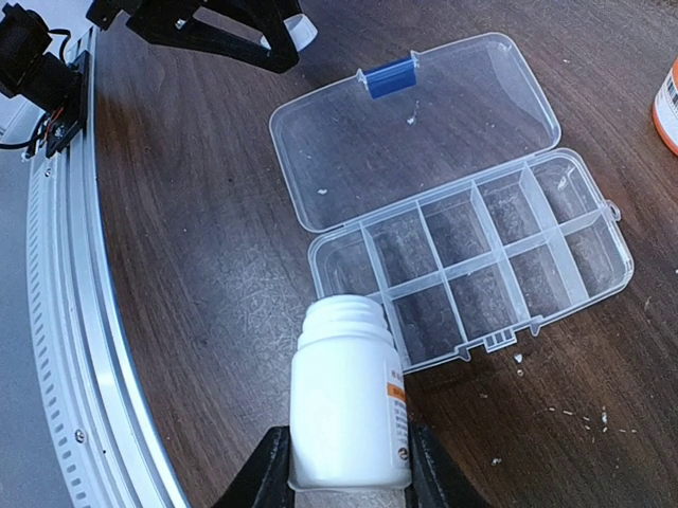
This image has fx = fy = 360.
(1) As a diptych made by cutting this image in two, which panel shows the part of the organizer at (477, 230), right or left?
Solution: right
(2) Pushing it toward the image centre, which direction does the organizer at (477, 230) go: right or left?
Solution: left
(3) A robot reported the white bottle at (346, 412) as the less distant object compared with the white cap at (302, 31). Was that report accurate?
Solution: yes
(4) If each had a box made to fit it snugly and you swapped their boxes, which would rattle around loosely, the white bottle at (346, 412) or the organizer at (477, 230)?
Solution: the white bottle
